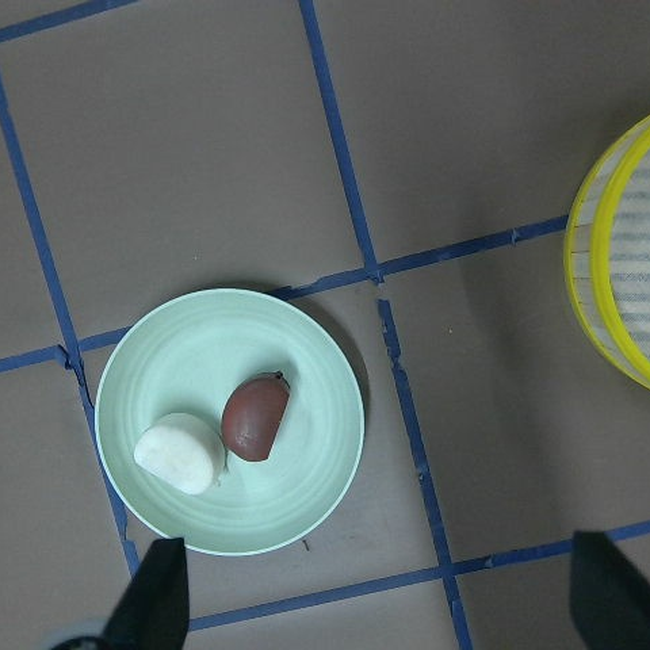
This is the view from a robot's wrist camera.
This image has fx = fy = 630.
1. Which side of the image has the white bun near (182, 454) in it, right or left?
left
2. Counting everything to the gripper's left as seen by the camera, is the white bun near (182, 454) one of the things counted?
yes
